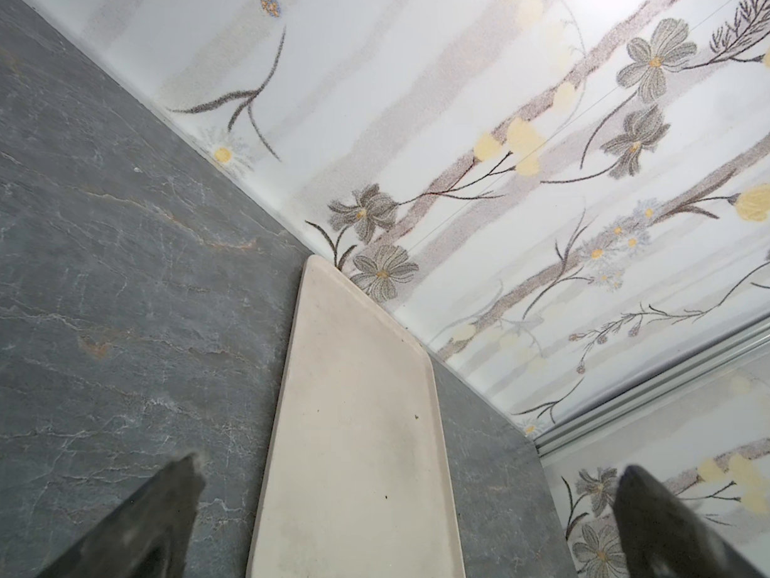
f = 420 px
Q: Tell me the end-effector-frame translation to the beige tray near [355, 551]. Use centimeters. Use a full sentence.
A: The hand-frame displacement from the fingertips to the beige tray near [355, 551] is 4.1 cm left, 30.2 cm down and 15.2 cm forward.
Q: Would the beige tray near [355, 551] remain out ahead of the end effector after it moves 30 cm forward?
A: no
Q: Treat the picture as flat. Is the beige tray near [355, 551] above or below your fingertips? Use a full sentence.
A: In the picture, the beige tray near [355, 551] is below the fingertips.
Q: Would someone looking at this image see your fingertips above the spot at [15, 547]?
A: Yes.
